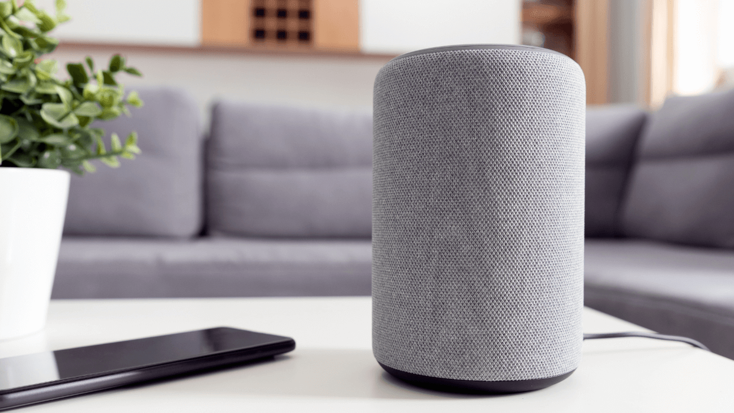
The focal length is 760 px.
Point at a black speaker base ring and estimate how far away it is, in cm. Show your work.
Position in the image: (475, 384)
Edge pixels: (379, 363), (568, 376)
Size in the image = √((568 − 379)² + (376 − 363)²) = 189 px
Physical size ≈ 8.2 cm
Depth = focal length × physical size / size in the image = 760 × 8.2 / 189 = 33.0 cm
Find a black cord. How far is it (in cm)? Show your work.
Position in the image: (647, 337)
Edge pixels: (582, 334), (706, 346)
Size in the image = √((706 − 582)² + (346 − 334)²) = 125 px
Physical size ≈ 7.0 cm
Depth = focal length × physical size / size in the image = 760 × 7.0 / 125 = 42.6 cm
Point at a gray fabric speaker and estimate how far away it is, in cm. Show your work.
Position in the image: (477, 216)
Edge pixels: (477, 389), (480, 45)
Size in the image = √((480 − 477)² + (389 − 45)²) = 344 px
Physical size ≈ 14.7 cm
Depth = focal length × physical size / size in the image = 760 × 14.7 / 344 = 32.5 cm
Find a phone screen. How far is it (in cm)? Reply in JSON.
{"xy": [107, 356], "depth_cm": 37.5}
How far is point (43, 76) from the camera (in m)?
0.467
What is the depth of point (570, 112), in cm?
33.4
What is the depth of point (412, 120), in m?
0.329
